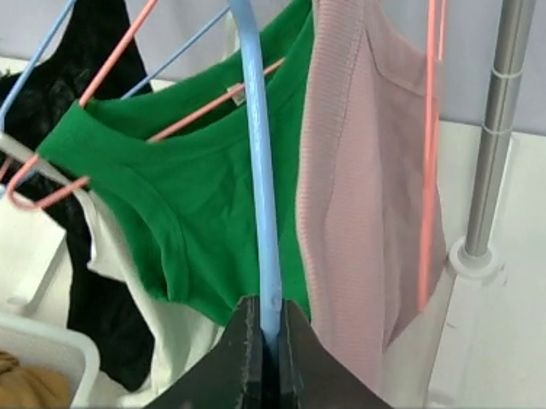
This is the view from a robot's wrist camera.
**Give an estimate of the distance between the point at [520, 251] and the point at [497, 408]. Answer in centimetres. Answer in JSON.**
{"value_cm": 18.9}

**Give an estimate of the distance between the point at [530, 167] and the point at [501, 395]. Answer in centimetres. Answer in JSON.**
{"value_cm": 29.8}

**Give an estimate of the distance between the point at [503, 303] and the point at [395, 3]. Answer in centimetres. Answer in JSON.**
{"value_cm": 36.2}

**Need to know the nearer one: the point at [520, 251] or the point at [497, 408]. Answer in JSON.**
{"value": "point at [497, 408]"}

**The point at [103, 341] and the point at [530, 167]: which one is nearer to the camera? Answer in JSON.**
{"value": "point at [103, 341]"}

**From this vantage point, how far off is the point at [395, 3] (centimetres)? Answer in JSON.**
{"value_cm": 65.6}

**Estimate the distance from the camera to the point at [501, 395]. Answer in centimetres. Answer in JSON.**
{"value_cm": 58.3}

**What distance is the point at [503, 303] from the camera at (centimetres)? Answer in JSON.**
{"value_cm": 63.5}

